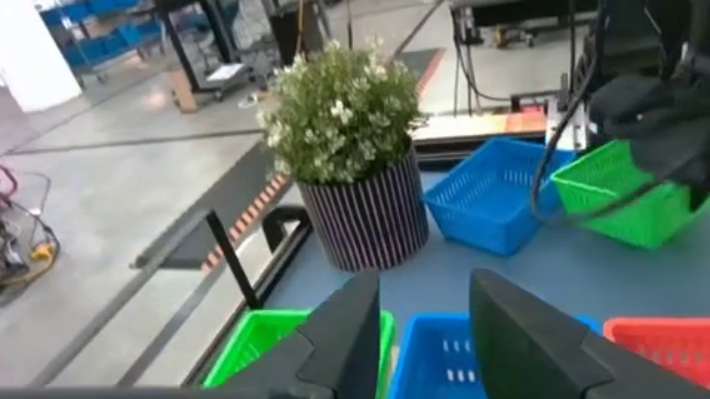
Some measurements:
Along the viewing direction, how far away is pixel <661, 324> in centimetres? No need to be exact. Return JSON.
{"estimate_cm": 26}
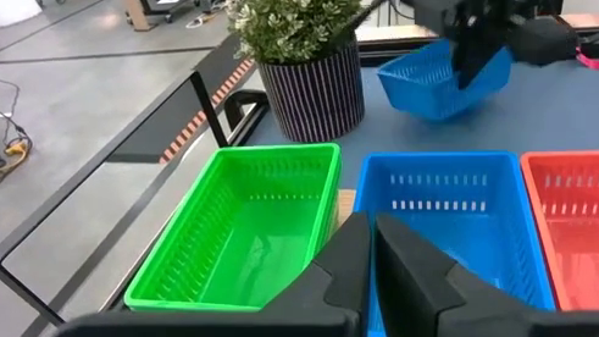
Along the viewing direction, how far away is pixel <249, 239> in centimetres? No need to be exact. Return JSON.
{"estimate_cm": 34}
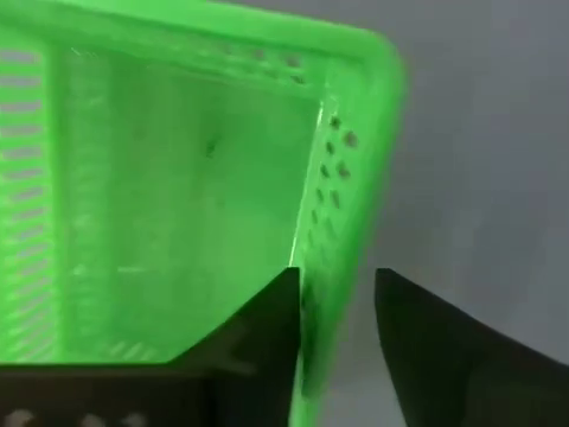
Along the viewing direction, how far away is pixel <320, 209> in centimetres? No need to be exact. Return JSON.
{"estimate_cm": 11}
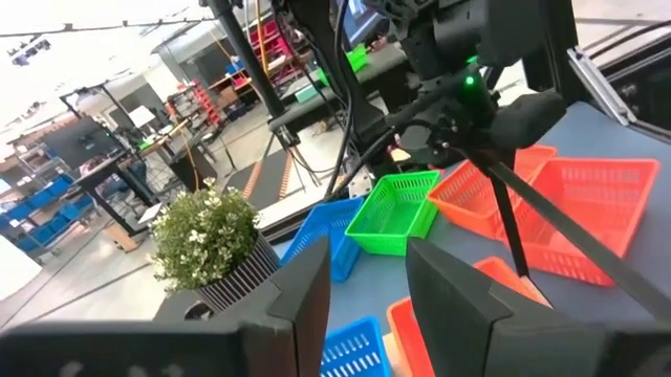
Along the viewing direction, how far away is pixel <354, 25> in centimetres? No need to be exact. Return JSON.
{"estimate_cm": 92}
